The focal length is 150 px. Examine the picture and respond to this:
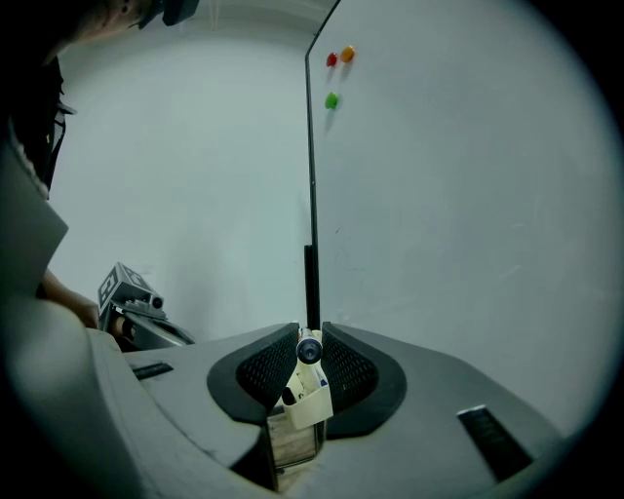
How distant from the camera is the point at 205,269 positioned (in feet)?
1.762

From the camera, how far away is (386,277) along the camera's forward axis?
4.75 inches

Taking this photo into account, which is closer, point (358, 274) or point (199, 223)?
point (358, 274)

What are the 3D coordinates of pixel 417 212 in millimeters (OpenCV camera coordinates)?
(75, -25, 91)

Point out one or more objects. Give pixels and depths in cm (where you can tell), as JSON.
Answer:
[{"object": "holder", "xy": [309, 410]}, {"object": "green magnet", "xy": [332, 100]}, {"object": "orange magnet", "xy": [349, 55]}, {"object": "marker", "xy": [309, 348], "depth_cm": 9.4}]

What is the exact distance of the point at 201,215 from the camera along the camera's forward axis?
525 mm

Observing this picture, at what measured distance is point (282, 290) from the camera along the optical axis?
2.232 feet

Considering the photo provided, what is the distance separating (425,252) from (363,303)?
88 millimetres

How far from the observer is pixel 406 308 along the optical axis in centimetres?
10.1

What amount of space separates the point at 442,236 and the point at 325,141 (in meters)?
0.219

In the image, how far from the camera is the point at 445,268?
74mm

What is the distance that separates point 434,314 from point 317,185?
0.778ft

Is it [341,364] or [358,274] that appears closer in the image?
[341,364]

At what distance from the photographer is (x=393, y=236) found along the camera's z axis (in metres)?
0.113

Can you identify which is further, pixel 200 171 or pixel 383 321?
pixel 200 171

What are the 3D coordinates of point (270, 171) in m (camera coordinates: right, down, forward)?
(-0.198, -0.366, 0.641)

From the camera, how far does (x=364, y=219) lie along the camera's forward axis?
145mm

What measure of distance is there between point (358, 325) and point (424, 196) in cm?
14.8
